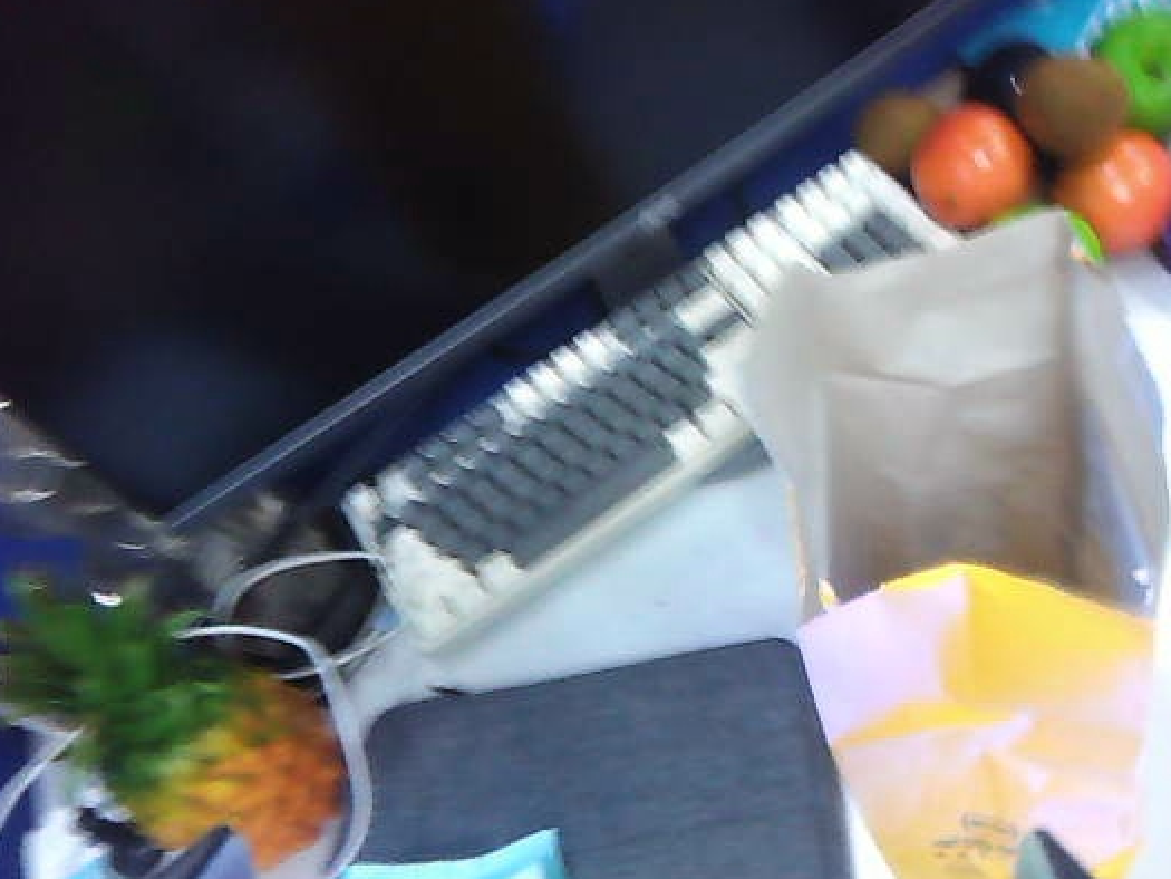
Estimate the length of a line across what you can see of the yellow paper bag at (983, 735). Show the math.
Actual span ≈ 9.3 cm
Edges: (828, 735), (1140, 735)
Apparent span = 1140 − 828 = 312 px
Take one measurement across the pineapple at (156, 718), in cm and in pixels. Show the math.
Actual span ≈ 20.0 cm
Edges: (15, 620), (320, 831)
Apparent span = √((320 − 15)² + (831 − 620)²) = 371 px
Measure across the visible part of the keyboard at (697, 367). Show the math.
Actual span ≈ 43.2 cm
Edges: (384, 581), (922, 214)
Apparent span = √((922 − 384)² + (581 − 214)²) = 651 px
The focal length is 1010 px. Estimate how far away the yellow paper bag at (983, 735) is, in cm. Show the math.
Distance from the camera = focal length × actual span / apparent span = 1010 × 9.3 / 312 = 30.1 cm
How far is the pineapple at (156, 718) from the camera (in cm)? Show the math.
Distance from the camera = focal length × actual span / apparent span = 1010 × 20.0 / 371 = 54.4 cm
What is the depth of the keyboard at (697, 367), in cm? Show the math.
Distance from the camera = focal length × actual span / apparent span = 1010 × 43.2 / 651 = 67.0 cm
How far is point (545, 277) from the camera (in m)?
0.558
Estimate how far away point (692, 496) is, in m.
0.667
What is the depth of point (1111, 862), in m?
0.412
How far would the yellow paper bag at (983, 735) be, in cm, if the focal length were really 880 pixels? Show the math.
Distance from the camera = focal length × actual span / apparent span = 880 × 9.3 / 312 = 26.2 cm
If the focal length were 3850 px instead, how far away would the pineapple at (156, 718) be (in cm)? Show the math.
Distance from the camera = focal length × actual span / apparent span = 3850 × 20.0 / 371 = 207.5 cm
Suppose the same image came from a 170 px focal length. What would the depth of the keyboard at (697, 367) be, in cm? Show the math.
Distance from the camera = focal length × actual span / apparent span = 170 × 43.2 / 651 = 11.3 cm
